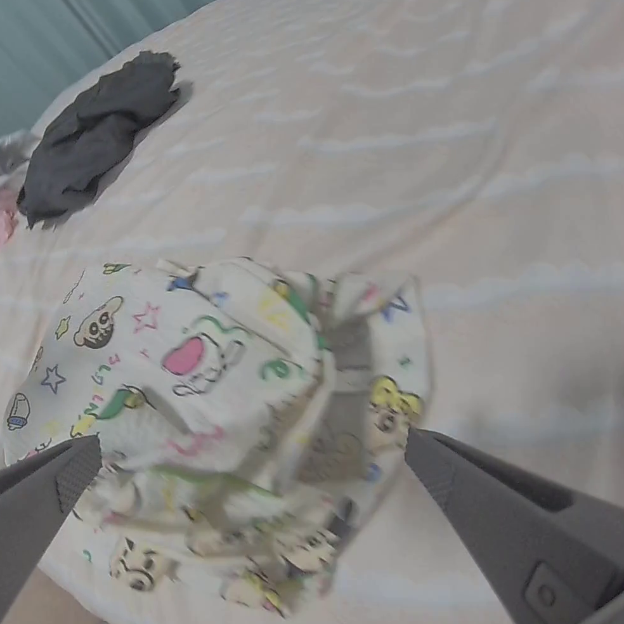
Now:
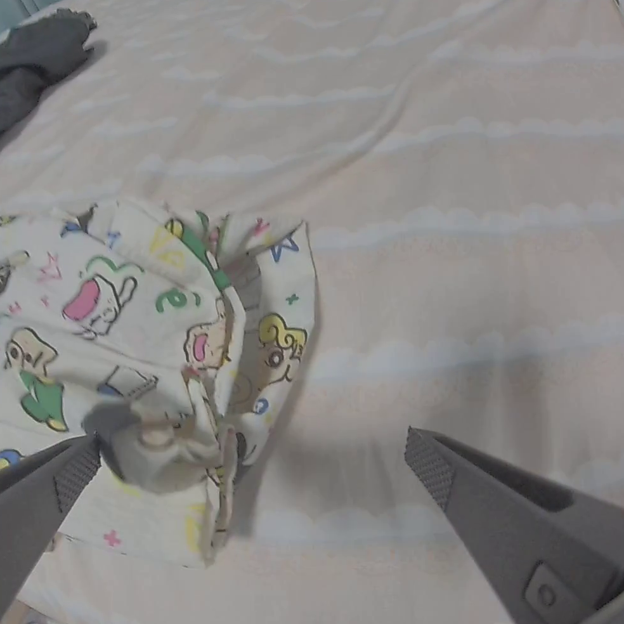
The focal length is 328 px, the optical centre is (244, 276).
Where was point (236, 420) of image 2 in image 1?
[344, 483]
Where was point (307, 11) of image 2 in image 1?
[391, 39]
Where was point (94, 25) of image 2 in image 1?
[177, 65]
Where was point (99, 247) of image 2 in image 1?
[206, 305]
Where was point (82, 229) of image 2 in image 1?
[190, 286]
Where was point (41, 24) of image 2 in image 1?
[127, 70]
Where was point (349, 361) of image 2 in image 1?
[460, 428]
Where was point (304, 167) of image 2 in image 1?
[411, 216]
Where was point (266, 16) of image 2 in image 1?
[349, 47]
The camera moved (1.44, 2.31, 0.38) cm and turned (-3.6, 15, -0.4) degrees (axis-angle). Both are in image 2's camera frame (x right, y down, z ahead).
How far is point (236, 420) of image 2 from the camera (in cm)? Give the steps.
Match in image 1: (344, 483)
Lens distortion: too large to triangulate
Depth by eye ≈ 13.7 cm
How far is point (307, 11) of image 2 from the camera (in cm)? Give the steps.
Match in image 1: (391, 39)
Lens distortion: too large to triangulate
Depth by eye ≈ 33.3 cm
